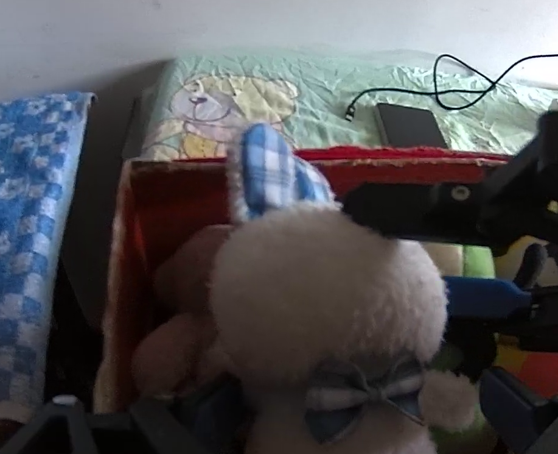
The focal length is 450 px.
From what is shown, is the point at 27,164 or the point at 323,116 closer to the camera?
the point at 27,164

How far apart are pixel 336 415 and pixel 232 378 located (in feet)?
0.105

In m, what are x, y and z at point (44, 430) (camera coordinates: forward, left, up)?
(0.082, 0.053, -0.042)

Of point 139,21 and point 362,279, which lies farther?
point 139,21

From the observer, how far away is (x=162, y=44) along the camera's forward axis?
1.910 ft

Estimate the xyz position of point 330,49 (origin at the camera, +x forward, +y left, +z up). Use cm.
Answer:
(61.9, -6.5, 25.6)

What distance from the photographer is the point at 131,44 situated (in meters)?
0.573

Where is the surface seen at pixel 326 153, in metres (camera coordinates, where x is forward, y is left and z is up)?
(0.227, -0.023, 0.037)

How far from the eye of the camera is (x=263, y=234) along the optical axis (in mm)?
130

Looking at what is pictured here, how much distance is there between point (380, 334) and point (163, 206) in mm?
138

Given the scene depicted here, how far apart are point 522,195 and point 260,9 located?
0.553 meters

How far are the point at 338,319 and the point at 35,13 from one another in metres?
0.620

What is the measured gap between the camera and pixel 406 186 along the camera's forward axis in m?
0.130

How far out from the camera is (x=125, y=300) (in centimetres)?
16.9

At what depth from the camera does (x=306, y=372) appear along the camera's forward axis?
4.71 inches

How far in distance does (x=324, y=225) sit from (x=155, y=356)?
0.273 ft

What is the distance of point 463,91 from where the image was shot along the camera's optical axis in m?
0.604

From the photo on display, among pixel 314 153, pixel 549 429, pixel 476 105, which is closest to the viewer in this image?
pixel 549 429

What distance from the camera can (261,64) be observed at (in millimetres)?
583

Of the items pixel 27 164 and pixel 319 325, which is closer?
pixel 319 325

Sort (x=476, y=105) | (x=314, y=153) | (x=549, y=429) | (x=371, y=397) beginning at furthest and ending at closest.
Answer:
(x=476, y=105) > (x=314, y=153) > (x=371, y=397) > (x=549, y=429)

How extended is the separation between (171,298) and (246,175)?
3.42 inches

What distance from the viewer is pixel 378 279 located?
121 mm
